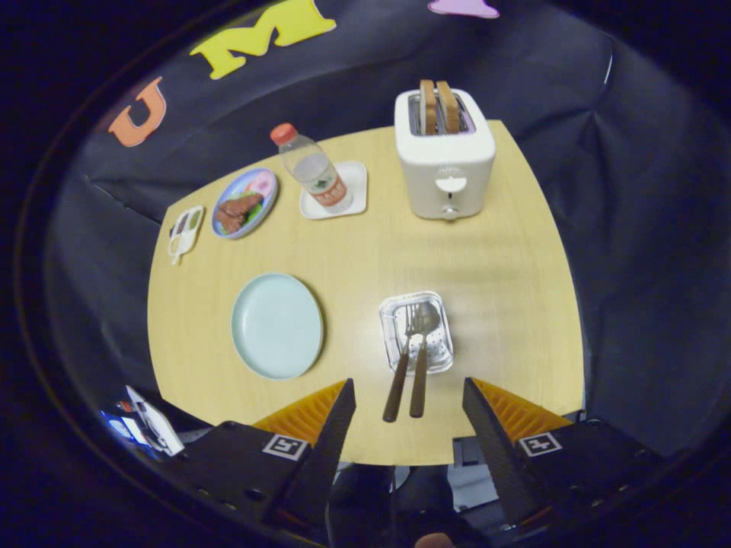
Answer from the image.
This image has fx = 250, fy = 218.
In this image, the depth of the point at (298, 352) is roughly 0.392 m.
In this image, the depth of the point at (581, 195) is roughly 0.539 m.
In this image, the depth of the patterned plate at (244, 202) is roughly 0.503 m.
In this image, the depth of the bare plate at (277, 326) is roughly 0.416 m.
